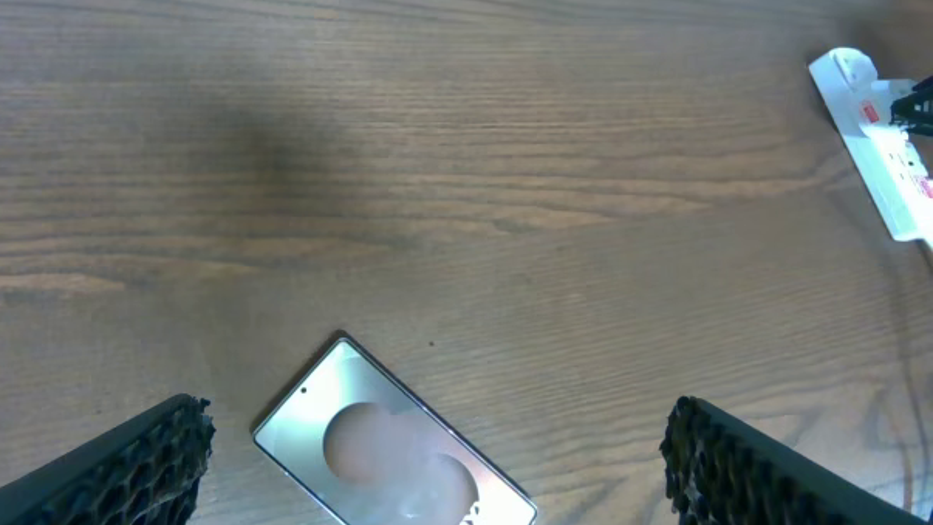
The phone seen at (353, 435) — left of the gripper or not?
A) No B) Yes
B)
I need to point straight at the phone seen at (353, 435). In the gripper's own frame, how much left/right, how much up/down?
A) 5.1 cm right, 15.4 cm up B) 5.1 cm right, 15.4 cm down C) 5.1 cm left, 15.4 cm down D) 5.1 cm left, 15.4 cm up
C)
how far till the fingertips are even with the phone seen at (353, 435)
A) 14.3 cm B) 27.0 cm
A)
